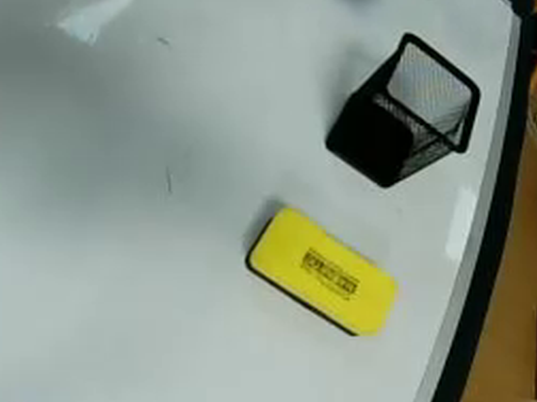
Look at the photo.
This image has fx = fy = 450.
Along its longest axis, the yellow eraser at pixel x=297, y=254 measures 111 millimetres.
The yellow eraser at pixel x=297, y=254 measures 52 millimetres across.
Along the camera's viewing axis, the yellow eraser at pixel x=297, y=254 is 317 millimetres out.
